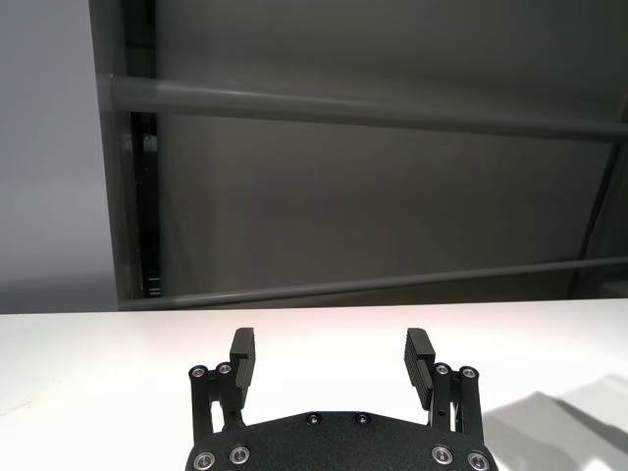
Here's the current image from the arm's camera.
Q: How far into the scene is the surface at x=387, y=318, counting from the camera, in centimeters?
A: 46.6
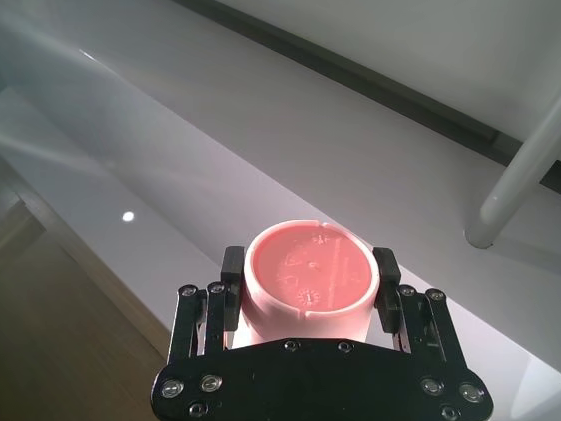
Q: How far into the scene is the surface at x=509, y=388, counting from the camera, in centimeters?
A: 62.8
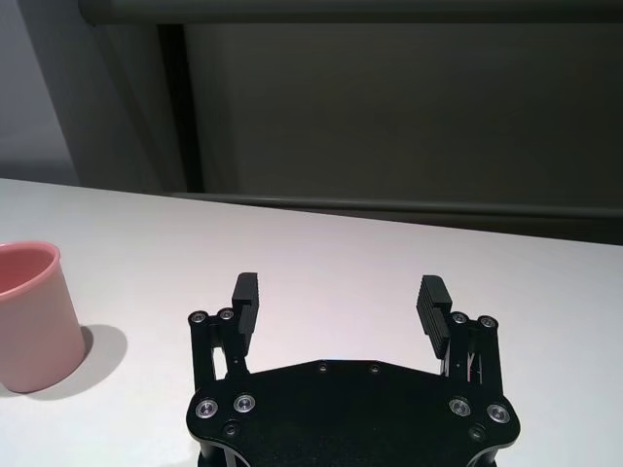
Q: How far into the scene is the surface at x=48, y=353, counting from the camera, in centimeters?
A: 25.6
